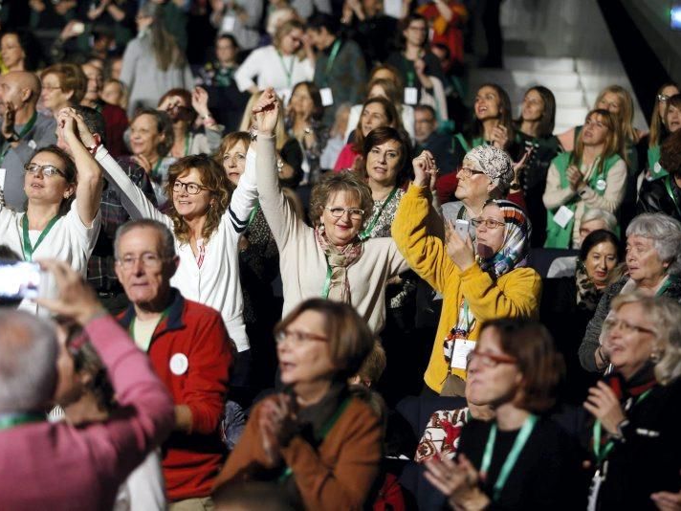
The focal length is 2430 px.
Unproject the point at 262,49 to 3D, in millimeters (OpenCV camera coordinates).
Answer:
(-646, -1707, 20157)

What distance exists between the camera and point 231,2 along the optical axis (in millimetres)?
23641

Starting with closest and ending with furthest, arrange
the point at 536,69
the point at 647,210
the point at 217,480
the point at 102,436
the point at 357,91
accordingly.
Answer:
the point at 102,436 < the point at 217,480 < the point at 647,210 < the point at 357,91 < the point at 536,69

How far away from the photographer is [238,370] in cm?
1085

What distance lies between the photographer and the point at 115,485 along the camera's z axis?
5778 millimetres

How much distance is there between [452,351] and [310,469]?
360cm

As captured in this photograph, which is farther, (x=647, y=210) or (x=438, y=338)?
(x=647, y=210)

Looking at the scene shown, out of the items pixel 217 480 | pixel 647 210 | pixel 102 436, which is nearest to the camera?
pixel 102 436

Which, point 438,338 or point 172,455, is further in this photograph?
point 438,338

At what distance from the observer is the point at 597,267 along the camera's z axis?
12.0 m

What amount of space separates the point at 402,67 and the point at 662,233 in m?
8.92

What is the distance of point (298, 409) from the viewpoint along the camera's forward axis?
6.67 m

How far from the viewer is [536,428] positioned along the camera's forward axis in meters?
6.77

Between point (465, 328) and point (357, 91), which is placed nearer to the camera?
point (465, 328)

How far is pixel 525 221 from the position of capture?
10211mm

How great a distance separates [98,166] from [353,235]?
4.00 feet

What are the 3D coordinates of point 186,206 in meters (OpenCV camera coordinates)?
(-0.65, -0.21, 10.26)

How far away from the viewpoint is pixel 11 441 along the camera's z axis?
217 inches

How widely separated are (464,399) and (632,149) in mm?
6338

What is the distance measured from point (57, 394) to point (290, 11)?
50.9ft

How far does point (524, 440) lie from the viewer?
6.74 metres

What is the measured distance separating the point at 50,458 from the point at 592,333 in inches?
208

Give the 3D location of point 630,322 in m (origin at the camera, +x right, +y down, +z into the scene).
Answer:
(0.93, 0.22, 7.79)
